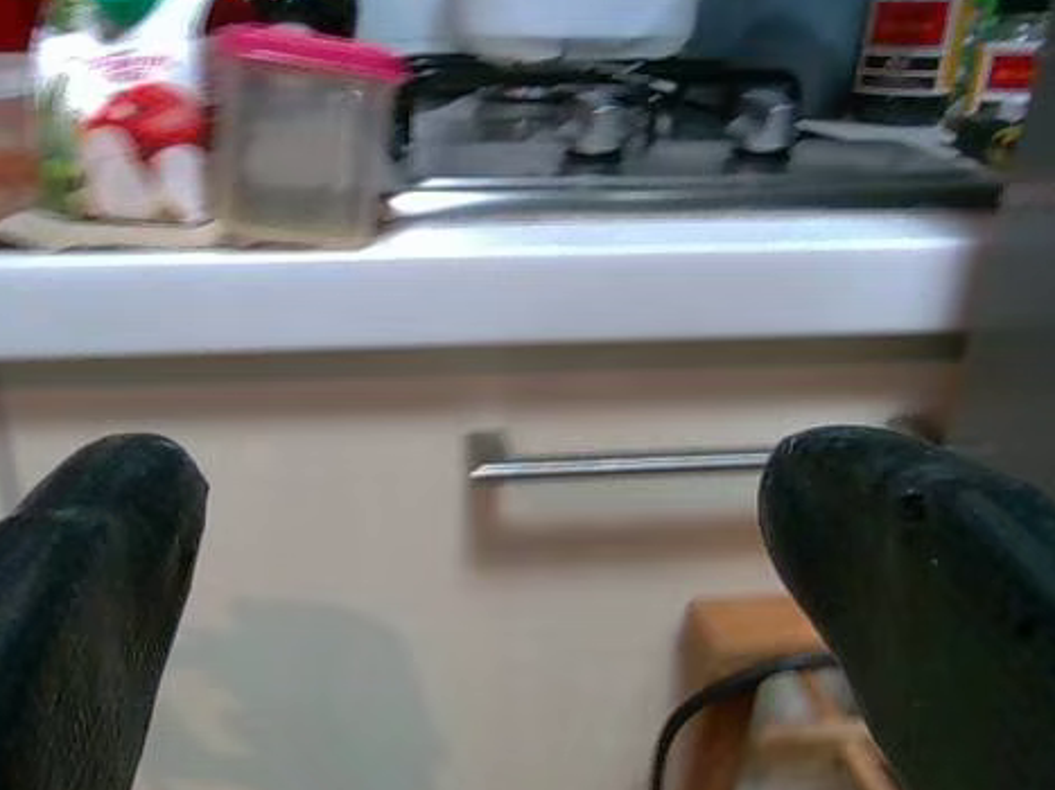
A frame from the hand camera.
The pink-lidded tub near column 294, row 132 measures 6 cm across.
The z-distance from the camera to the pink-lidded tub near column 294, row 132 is 31 cm.
